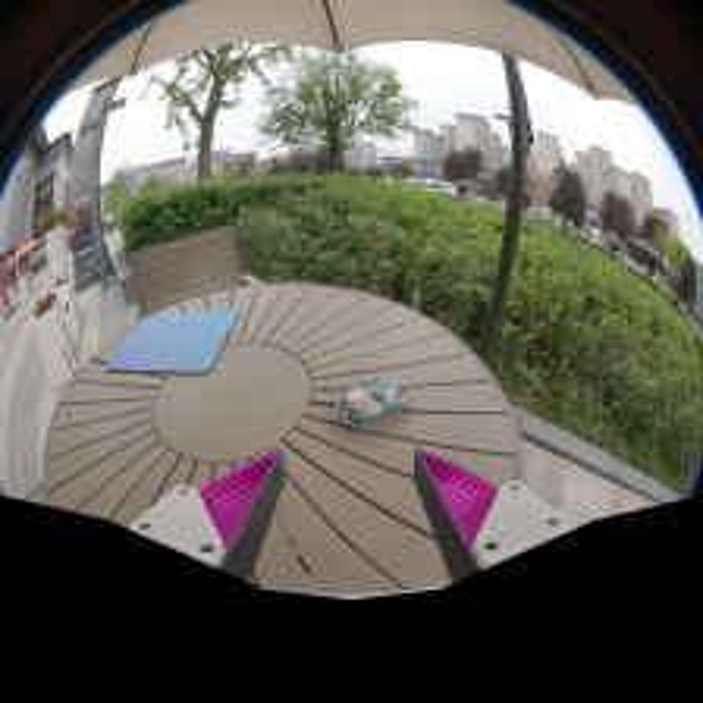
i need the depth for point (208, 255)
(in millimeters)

Depth: 992 mm.

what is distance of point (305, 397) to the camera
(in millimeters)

Somewhere near 364 mm.

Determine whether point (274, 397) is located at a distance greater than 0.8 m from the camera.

no

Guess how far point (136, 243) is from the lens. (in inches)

Estimated at 90.2 in.

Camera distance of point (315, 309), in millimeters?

Point (315, 309) sits about 574 mm away.

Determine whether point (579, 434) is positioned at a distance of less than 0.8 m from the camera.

no

